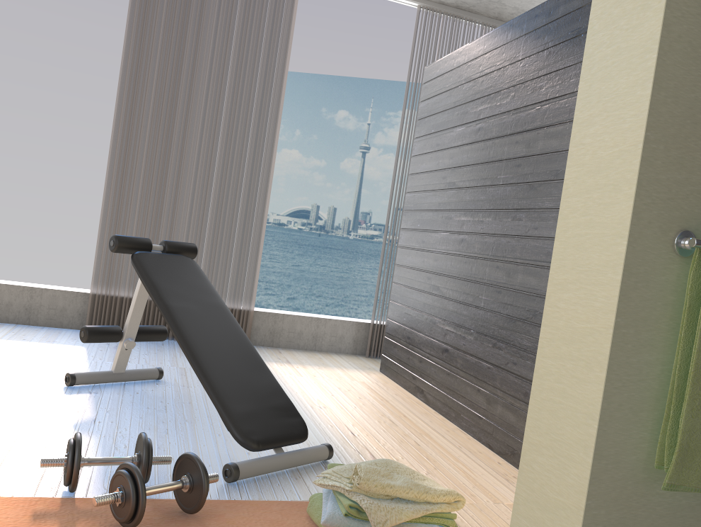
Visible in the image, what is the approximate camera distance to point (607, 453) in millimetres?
1066

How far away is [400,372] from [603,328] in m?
3.06

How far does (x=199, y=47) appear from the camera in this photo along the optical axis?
4.36 meters

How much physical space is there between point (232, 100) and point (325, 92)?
31355 mm

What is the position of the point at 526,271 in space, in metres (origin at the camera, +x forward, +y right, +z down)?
(2.85, 0.80, 0.04)

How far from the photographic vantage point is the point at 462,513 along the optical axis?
85.4 inches

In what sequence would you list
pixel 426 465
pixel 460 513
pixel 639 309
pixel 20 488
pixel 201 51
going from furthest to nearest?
pixel 201 51
pixel 426 465
pixel 460 513
pixel 20 488
pixel 639 309

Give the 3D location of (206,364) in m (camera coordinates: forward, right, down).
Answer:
(2.45, -0.56, 0.39)

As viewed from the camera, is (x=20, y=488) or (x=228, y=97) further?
(x=228, y=97)

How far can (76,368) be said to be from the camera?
331cm

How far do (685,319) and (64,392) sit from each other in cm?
265

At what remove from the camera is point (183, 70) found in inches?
170

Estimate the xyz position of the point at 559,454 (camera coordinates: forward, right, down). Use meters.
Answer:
(1.14, 0.38, 0.34)

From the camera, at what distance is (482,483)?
8.18 feet

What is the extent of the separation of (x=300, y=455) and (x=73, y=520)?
85cm

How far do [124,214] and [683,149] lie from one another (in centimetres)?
383

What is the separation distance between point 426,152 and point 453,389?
5.25ft

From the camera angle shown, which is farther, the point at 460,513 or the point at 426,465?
the point at 426,465

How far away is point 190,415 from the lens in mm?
2807

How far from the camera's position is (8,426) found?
2359 mm

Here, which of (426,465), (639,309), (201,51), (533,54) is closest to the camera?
(639,309)

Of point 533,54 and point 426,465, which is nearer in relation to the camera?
point 426,465

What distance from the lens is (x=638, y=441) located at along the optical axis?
108 cm
